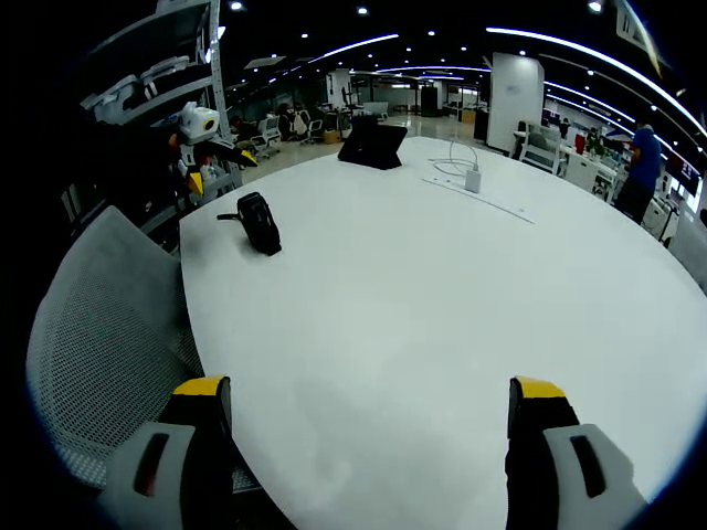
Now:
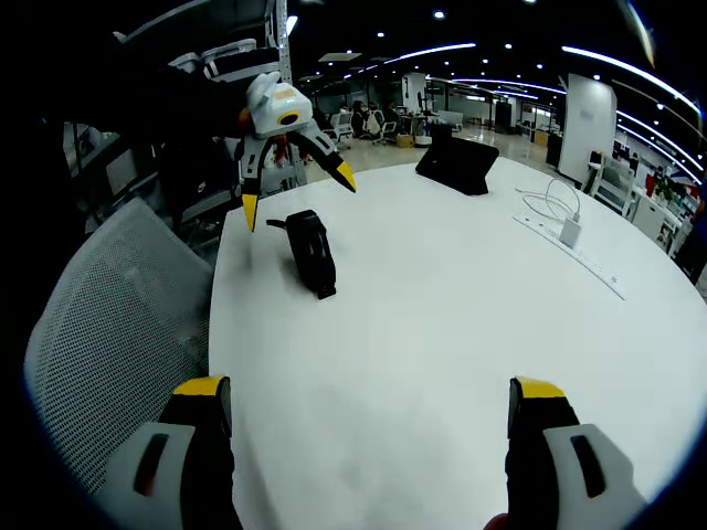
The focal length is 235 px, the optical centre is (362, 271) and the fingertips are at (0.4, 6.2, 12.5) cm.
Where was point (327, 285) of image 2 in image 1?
[274, 244]
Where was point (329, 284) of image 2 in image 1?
[275, 242]
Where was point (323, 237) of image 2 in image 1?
[266, 208]
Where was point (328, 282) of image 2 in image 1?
[274, 240]
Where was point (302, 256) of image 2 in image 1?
[252, 226]
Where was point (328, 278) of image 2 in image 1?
[274, 238]
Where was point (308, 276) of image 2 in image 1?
[259, 240]
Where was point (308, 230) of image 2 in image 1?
[255, 204]
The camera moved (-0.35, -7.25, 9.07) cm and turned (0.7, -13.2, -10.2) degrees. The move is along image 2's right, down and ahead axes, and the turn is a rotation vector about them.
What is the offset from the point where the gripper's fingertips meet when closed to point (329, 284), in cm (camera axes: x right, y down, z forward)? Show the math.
In image 1: (275, 242)
Lens distortion: small
Corrected for the turn = (275, 242) rotated by (-0.7, 13.2, 10.2) degrees = (338, 237)
Parallax in y = 237 - 284 = -47 px
Pixels from centre = 237 - 271 = -34 px
Depth = (focal length * move down - pixels from centre * move ahead) / parallax = (235 * (-7.25) - (-34) * 9.07) / (-47) = (-1703.75 - (-308.38)) / (-47) = -1395.37 / (-47) = 29.7 cm
Right of the camera = (x - centre x) * depth / focal length = (329 - 362) * 29.7 / 235 = -4.2 cm
Down from the camera = (y - centre y) * depth / focal length = (284 - 271) * 29.7 / 235 = 1.6 cm
Offset = (right, down, depth) - fingertips = (-4.2, 1.6, 29.7) - (0.4, 6.2, 12.5) = (-4.6, -4.6, 17.2) cm
Between the fingers? no
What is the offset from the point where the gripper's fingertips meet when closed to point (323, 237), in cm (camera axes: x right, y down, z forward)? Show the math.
In image 1: (266, 208)
Lens distortion: too large to triangulate
Estimated depth: about 27.3 cm
Right of the camera: about -4.7 cm
Down from the camera: about -4.0 cm
Offset = (right, down, depth) - fingertips = (-4.7, -4.0, 27.3) - (0.4, 6.2, 12.5) = (-5.1, -10.2, 14.8) cm
Between the fingers? no
